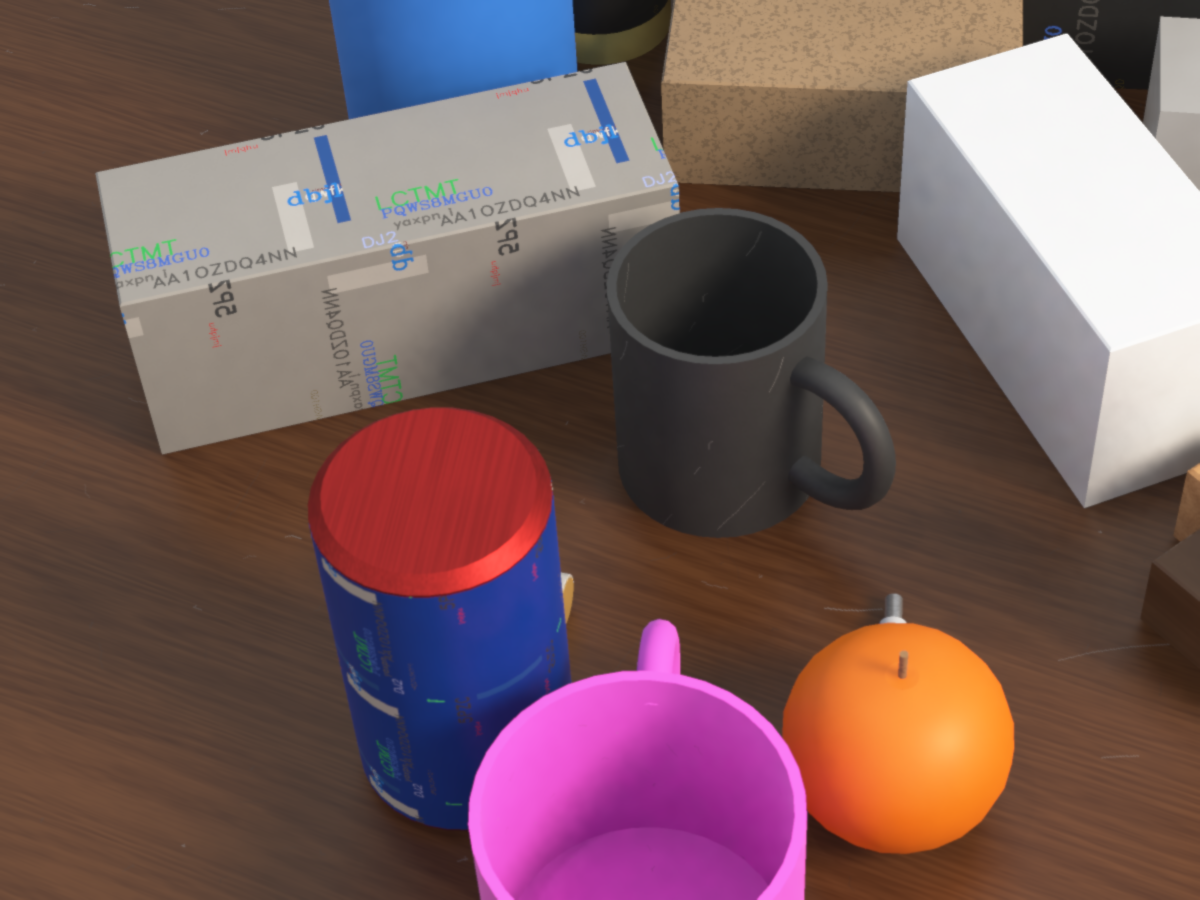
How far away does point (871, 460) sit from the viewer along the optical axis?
2.356 ft

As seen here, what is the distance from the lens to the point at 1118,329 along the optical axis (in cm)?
71.8

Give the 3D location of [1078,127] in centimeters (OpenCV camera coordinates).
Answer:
(15.9, -10.7, 78.0)

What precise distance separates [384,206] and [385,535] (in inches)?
7.35

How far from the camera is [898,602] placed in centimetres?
74.0

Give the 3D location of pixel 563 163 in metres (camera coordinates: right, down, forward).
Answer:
(-0.012, -0.096, 0.783)

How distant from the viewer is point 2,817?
711 mm

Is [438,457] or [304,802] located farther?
[304,802]

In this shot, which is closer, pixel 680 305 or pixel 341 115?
pixel 680 305

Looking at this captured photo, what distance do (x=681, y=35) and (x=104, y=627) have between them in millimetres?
301

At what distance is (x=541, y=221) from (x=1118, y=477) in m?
0.206

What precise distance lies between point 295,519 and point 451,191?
121mm

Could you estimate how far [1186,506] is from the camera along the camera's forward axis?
2.444ft

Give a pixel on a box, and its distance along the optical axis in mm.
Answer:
(380,253), 762 mm

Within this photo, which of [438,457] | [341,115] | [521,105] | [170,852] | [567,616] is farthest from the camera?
[341,115]

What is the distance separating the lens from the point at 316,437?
2.647ft

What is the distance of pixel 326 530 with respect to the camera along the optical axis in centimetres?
62.1

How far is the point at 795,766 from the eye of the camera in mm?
617
